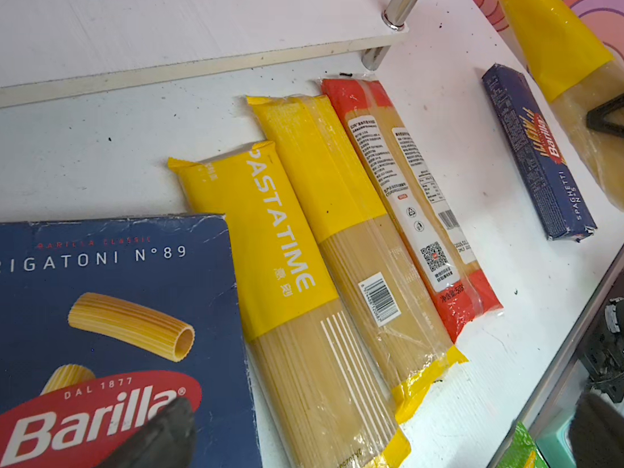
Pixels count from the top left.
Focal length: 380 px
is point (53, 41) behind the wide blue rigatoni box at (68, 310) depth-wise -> yes
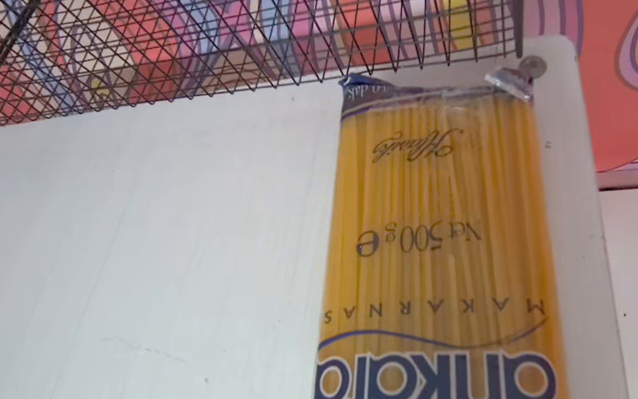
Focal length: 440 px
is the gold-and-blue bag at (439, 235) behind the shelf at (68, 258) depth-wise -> no
